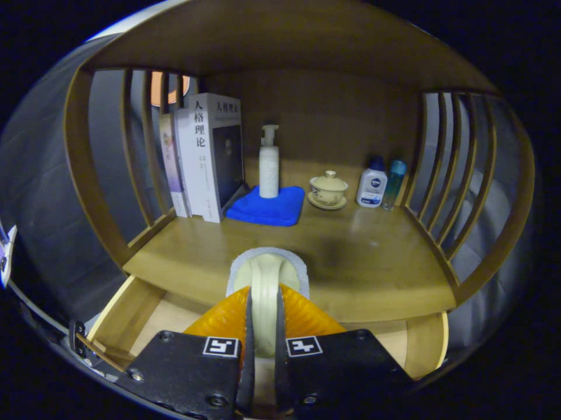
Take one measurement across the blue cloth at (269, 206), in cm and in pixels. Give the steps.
True size ≈ 13.9 cm
Endpoints: (231, 206), (301, 206)
Size in the image = 301 − 231 = 70 px
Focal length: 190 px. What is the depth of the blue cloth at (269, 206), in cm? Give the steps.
Depth = focal length × true size ÷ size in the image = 190 × 13.9 ÷ 70 = 37.7 cm
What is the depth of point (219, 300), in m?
0.195
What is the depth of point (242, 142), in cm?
41.6
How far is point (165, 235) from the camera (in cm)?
31.1
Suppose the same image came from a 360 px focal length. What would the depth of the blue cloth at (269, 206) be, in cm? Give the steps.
Depth = focal length × true size ÷ size in the image = 360 × 13.9 ÷ 70 = 71.5 cm
